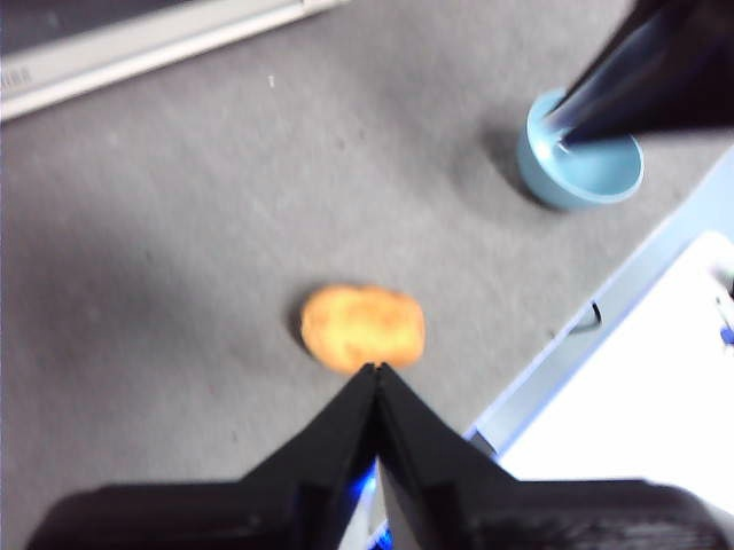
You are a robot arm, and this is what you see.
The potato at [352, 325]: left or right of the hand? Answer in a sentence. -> The potato at [352, 325] lies to the gripper's left.
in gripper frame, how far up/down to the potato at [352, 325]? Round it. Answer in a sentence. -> The TCP, moving up or down in gripper coordinates to center on the potato at [352, 325], needs to go 9 centimetres down.
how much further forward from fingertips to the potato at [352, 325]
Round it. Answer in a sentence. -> The approach-axis offset between the TCP and the potato at [352, 325] is 23 centimetres.
